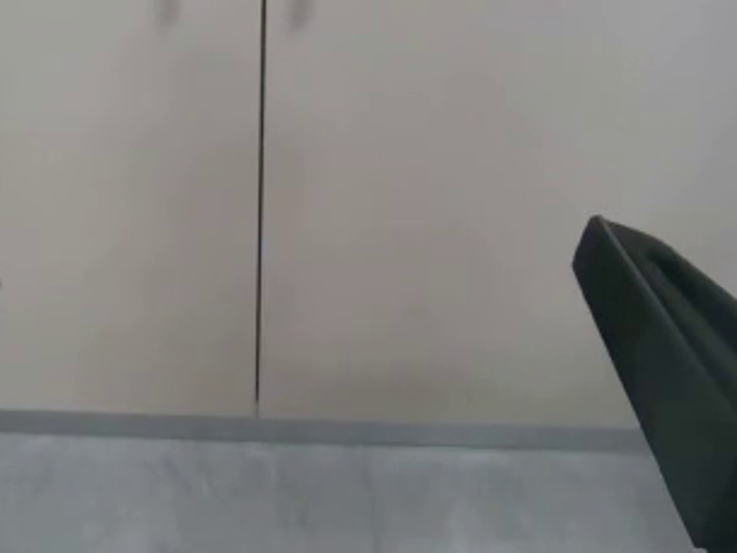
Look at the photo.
- Can you tell if the spot at <675, 90> is closer to the camera than the spot at <83, 426>?
1. Yes 2. No
- 1. Yes
- How far off is the spot at <54, 356> from whoever took this picture?
1. 2158 millimeters 2. 681 millimeters 3. 1213 millimeters
- 2. 681 millimeters
- Find out if the spot at <689, 95> is farther than 800 millimeters from the camera
1. No 2. Yes
- 1. No
- Depth of the spot at <617, 452> from the viewer?
1. 918 millimeters 2. 1819 millimeters
- 1. 918 millimeters
- is the spot at <257, 409> nearer to camera compared to the spot at <312, 78>
1. Yes 2. No
- 2. No
- Quick check: how far is the spot at <689, 95> from the spot at <675, 90>?
- 12 millimeters
